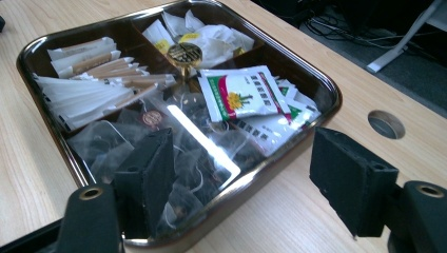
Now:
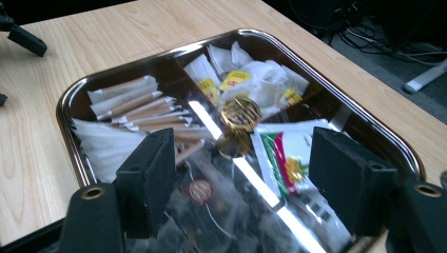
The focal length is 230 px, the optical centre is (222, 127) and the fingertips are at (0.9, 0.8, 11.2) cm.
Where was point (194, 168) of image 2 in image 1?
[148, 103]
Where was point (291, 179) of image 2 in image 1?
[231, 107]
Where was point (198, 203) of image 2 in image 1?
[150, 127]
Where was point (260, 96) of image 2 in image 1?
[209, 51]
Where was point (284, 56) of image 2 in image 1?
[232, 20]
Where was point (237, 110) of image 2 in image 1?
[182, 52]
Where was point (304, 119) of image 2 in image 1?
[247, 66]
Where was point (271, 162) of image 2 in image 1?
[215, 96]
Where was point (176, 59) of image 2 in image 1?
[132, 23]
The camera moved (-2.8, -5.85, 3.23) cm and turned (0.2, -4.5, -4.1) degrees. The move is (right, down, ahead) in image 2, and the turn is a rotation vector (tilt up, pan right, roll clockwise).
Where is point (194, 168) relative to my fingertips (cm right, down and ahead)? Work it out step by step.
Match in image 1: (148, 103)
Lens distortion: small
With the camera's turn undone = (148, 103) rotated by (-0.2, 4.5, 4.1) degrees = (169, 100)
Shift in y = 100 − 168 = -68 px
Pixels from centre = 100 − 127 = -27 px
Depth = (focal length × move down − pixels from centre × move ahead) / shift = (230 × (-5.85) − (-27) × 3.23) / (-68) = (-1345.5 − (-87.21)) / (-68) = -1258.29 / (-68) = 18.5 cm
Right of the camera = (x − centre x) × depth / focal length = (194 − 222) × 18.5 / 230 = -2.3 cm
Down from the camera = (y − centre y) × depth / focal length = (168 − 127) × 18.5 / 230 = 3.3 cm
From the fingertips = (right, down, depth) − fingertips = (-2.3, 3.3, 18.5) − (0.9, 0.8, 11.2) = (-3.2, 2.5, 7.3) cm
If I closed now, would that point be between the fingertips? no
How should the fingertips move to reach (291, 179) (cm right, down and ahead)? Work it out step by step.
Match in image 1: (231, 107)
Lens distortion: small
With the camera's turn undone = (231, 107) rotated by (-0.2, 4.5, 4.1) degrees = (251, 109)
Shift in y = 109 − 179 = -70 px
Pixels from centre = 109 − 127 = -18 px
Depth = (focal length × move down − pixels from centre × move ahead) / shift = (230 × (-5.85) − (-18) × 3.23) / (-70) = (-1345.5 − (-58.14)) / (-70) = -1287.36 / (-70) = 18.4 cm
Right of the camera = (x − centre x) × depth / focal length = (291 − 222) × 18.4 / 230 = 5.5 cm
Down from the camera = (y − centre y) × depth / focal length = (179 − 127) × 18.4 / 230 = 4.2 cm
From the fingertips = (right, down, depth) − fingertips = (5.5, 4.2, 18.4) − (0.9, 0.8, 11.2) = (4.6, 3.4, 7.2) cm
If I closed now, would that point be between the fingertips? no
